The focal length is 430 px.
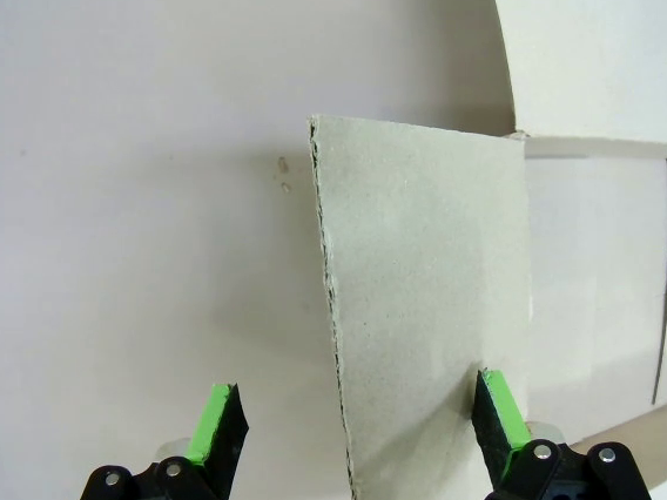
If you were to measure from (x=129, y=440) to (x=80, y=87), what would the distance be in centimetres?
26.2

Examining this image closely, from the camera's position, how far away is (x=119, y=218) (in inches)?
10.18

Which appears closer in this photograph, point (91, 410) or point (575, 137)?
point (575, 137)

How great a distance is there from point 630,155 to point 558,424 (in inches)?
9.14

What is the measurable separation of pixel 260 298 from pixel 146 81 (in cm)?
16.6

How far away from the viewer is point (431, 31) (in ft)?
0.873

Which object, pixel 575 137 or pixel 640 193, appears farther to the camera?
pixel 640 193

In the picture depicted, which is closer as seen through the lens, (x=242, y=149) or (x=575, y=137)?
(x=575, y=137)

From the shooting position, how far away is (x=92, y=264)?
0.852ft

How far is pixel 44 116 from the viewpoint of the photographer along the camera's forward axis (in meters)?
0.244

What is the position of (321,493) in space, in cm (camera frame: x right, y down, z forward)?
(-0.9, 19.0, 29.5)

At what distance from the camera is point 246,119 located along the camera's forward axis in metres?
0.261

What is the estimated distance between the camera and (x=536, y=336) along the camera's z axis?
0.959ft

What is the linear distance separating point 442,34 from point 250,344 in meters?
0.252

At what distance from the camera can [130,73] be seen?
24.9cm

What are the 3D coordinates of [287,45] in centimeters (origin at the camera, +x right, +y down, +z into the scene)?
(-3.0, -13.5, 25.8)

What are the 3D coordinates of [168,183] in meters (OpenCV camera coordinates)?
(-0.107, -0.043, 0.260)

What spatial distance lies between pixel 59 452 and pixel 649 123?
0.476 metres

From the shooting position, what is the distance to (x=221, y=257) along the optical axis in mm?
269

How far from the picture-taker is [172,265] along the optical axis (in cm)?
26.6

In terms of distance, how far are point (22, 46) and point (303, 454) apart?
0.379m
